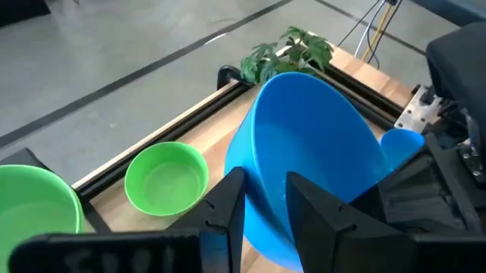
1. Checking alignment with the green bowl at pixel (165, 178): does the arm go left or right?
I'm going with left.
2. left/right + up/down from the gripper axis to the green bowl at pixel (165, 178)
Go 140 millimeters to the left and 142 millimeters down.
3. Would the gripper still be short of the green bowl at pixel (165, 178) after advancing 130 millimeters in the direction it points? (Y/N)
Y
